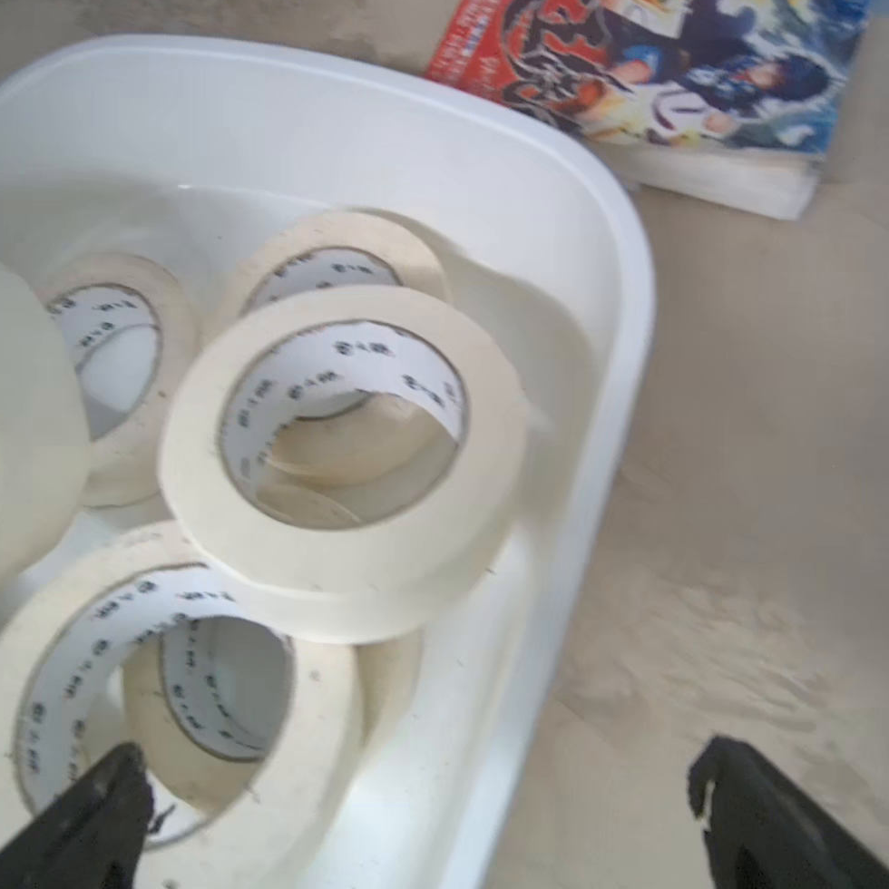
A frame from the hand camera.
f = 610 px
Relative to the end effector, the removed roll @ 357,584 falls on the left.
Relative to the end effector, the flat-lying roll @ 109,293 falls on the left.
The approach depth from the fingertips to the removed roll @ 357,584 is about 2.9 in.
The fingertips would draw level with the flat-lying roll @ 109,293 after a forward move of 10.1 in.
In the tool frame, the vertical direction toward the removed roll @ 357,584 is down.
